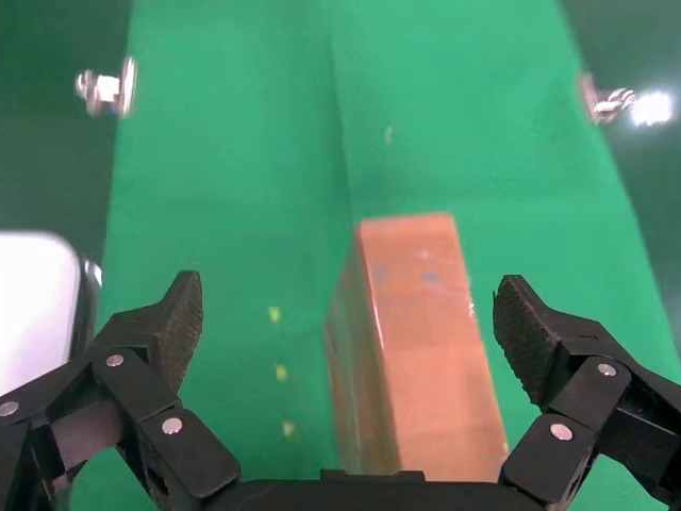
Question: What's the camera depth reading for the point at (670, 129) in centimetres?
Answer: 55.4 cm

Question: Depth estimate for the point at (0, 88), please. Answer in centimetres.
Answer: 52.9 cm

Question: Give an estimate of the distance between the point at (670, 129) and the point at (120, 164). Answer in centimetres.
Answer: 62.9 cm

